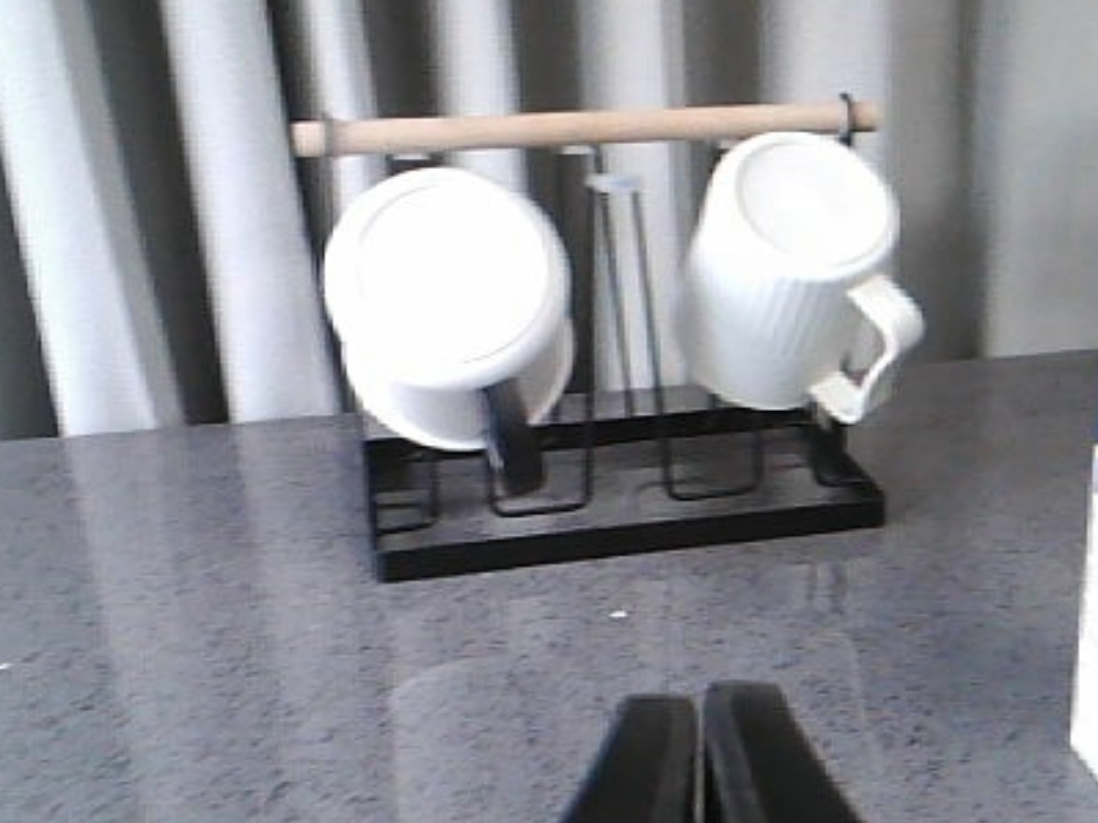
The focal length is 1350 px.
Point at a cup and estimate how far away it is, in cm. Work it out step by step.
Location: (799, 221)
Edge pixels: (776, 408), (842, 146)
Apparent size = sqrt((842 - 776)**2 + (408 - 146)**2) = 270 px
Actual size ~ 11.3 cm
Distance = focal length * actual size / apparent size = 1350 * 11.3 / 270 = 56.5 cm
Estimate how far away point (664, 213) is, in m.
0.702
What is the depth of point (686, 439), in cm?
67.2
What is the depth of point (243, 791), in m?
0.421
